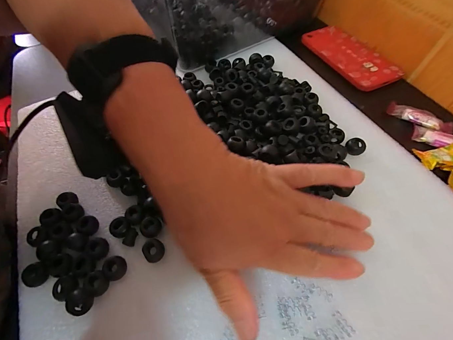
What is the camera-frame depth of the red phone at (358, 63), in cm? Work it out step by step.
Edges: (311, 31), (387, 84)
True span across the line of sight ≈ 13.2 cm
Span in pixels = √((387 − 311)² + (84 − 31)²) = 93 px
Focal length ≈ 230 px
Distance = focal length × true span ÷ span in pixels = 230 × 13.2 ÷ 93 = 32.6 cm
